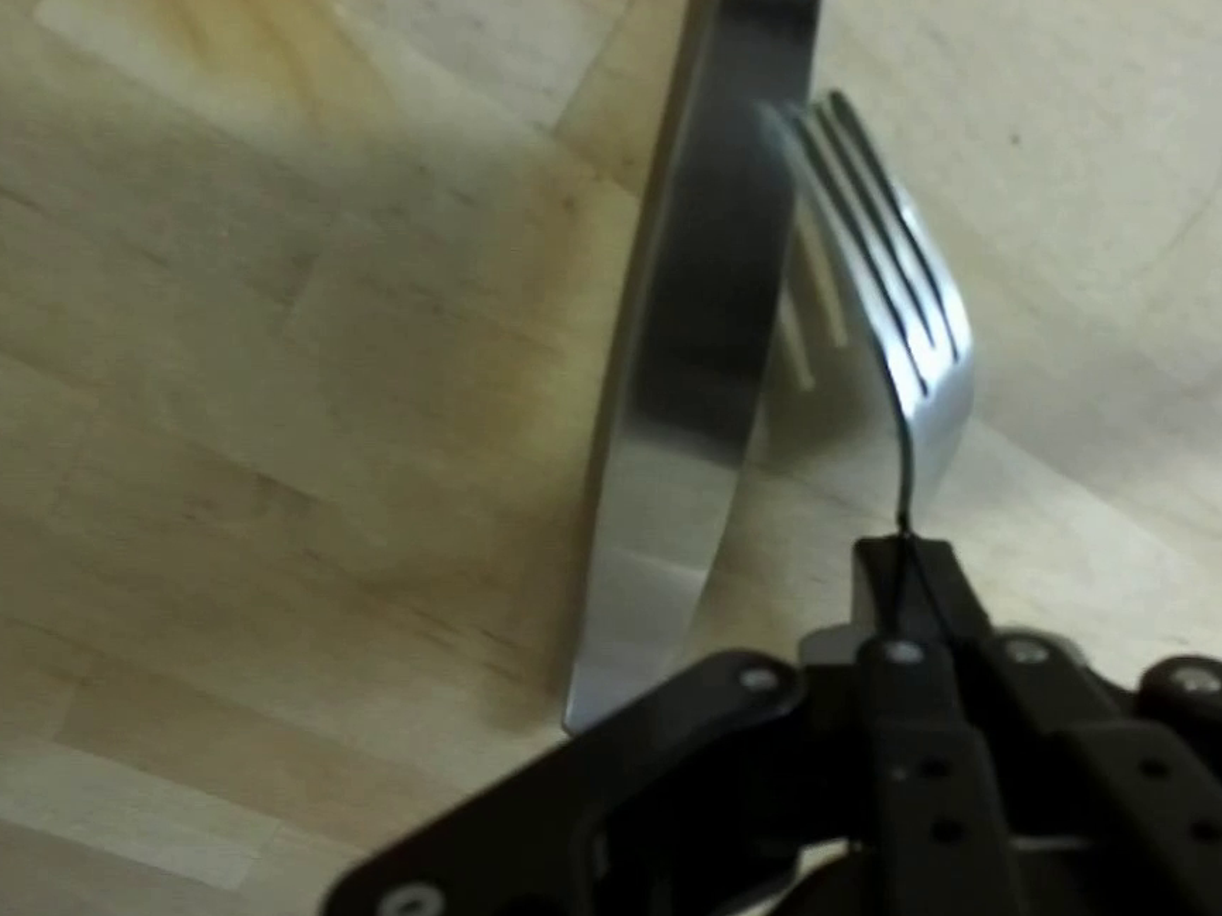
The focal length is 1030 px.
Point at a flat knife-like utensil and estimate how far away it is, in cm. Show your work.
Location: (689, 352)
Endpoints: (613, 340), (765, 371)
Size in pixels = √((765 - 613)² + (371 - 340)²) = 155 px
Physical size ≈ 2.4 cm
Distance = focal length × physical size / size in pixels = 1030 × 2.4 / 155 = 15.9 cm
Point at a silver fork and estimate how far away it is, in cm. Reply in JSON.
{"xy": [917, 297], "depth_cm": 15.2}
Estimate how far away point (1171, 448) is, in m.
0.18
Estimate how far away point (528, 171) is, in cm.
14.6
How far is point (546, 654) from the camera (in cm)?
19.0
